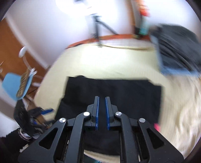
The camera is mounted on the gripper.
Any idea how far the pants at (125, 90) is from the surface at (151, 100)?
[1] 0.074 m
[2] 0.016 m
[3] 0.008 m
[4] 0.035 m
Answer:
1
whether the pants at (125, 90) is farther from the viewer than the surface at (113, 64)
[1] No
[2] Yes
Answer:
1
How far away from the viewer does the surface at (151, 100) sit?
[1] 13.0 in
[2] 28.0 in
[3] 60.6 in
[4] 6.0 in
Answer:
4
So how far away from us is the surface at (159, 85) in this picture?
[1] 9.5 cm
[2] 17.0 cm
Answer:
2
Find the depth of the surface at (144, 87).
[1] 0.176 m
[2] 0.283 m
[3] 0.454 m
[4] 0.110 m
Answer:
1
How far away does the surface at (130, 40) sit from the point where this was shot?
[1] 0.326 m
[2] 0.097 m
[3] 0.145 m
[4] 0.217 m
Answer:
1
